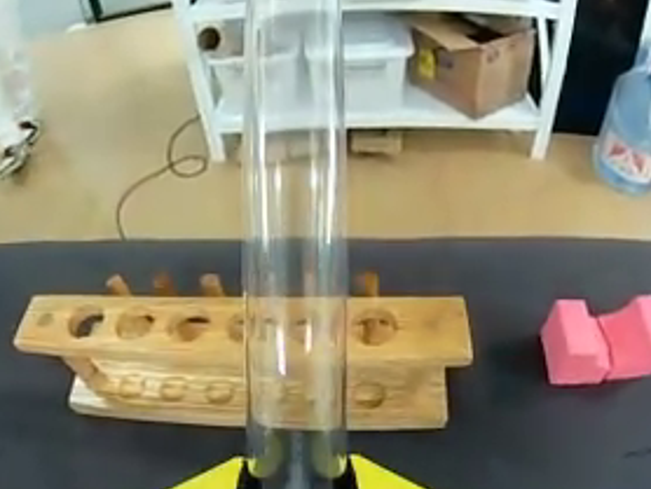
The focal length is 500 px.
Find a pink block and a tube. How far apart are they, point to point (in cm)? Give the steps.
Pink block: at (572, 340), depth ~ 26.9 cm
Tube: at (291, 29), depth ~ 9.5 cm
Gap in the image plane ~ 18.4 cm
Depth gap = 26.9 - 9.5 = 17.4 cm
Total distance = sqrt(gap in the image plane**2 + depth gap**2) = sqrt(18.4**2 + 17.4**2) = 25.3 cm
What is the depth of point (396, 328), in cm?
23.1
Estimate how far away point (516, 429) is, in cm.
27.5
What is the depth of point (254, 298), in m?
0.098
